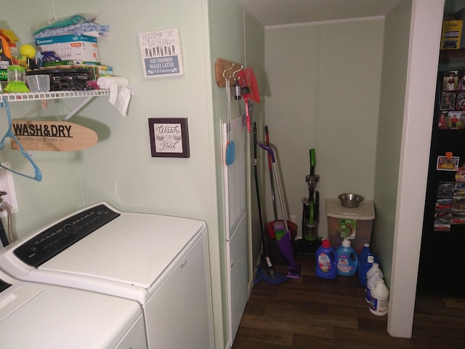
nearer to lens (the plastic storage container located at [349, 223] / the cardboard box located at [71, 47]): cardboard box
camera proximity the upright vacuum cleaner vs the surface at [119, 123]: surface at [119, 123]
the surface at [187, 67] depth value (m): 2.2
